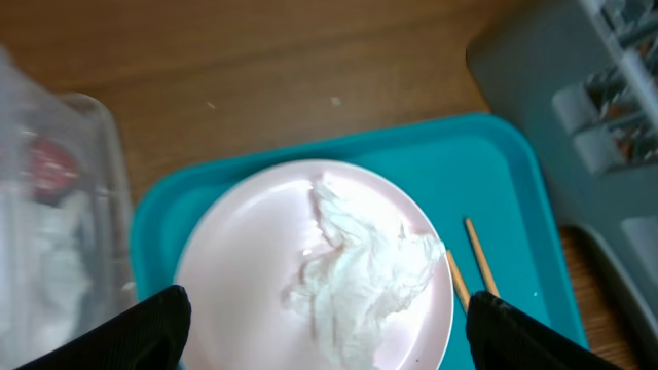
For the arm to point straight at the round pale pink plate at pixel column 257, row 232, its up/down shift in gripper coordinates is 2.4 inches down.
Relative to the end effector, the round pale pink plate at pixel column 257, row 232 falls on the left.
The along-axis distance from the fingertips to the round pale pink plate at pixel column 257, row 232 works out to 4.9 inches.
